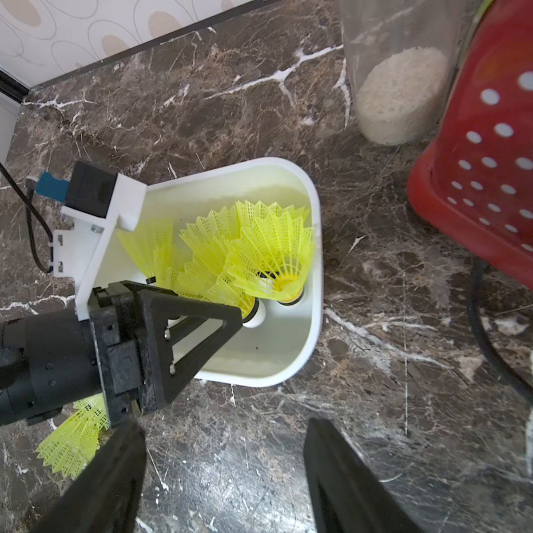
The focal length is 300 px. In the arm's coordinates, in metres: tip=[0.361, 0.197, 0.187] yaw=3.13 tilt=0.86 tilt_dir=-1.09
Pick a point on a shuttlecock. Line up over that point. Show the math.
Shuttlecock: at (269, 261)
Where the gripper would land: (331, 385)
Gap right in the image ≈ -0.032 m
Gap up in the image ≈ 0.091 m
Image right, in the arm's axes = (cos(yaw), sin(yaw)) = (cos(3.13), sin(3.13)) = (-1.000, 0.012)
Image up, in the arm's axes = (-sin(yaw), cos(yaw)) = (-0.012, -1.000)
Move = gap right · image right + gap up · image up = -0.032 · (-1.000, 0.012) + 0.091 · (-0.012, -1.000) = (0.031, -0.091) m
New position = tip + move = (0.361, 0.197) + (0.031, -0.091) = (0.392, 0.106) m
Distance to move = √(0.031² + (-0.091)²) = 0.096 m
Lined up already (within 0.02 m)? 0.096 ≥ 0.02, so no
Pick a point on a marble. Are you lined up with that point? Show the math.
Marble: at (236, 93)
Where the gripper would land: (331, 385)
Gap right in the image ≈ -0.079 m
Gap up in the image ≈ 0.297 m
Image right, in the arm's axes = (cos(yaw), sin(yaw)) = (cos(3.13), sin(3.13)) = (-1.000, 0.012)
Image up, in the arm's axes = (-sin(yaw), cos(yaw)) = (-0.012, -1.000)
Move = gap right · image right + gap up · image up = -0.079 · (-1.000, 0.012) + 0.297 · (-0.012, -1.000) = (0.075, -0.298) m
New position = tip + move = (0.361, 0.197) + (0.075, -0.298) = (0.436, -0.101) m
Distance to move = √(0.075² + (-0.298)²) = 0.307 m
Lined up (within 0.02 m)? 0.307 ≥ 0.02, so no
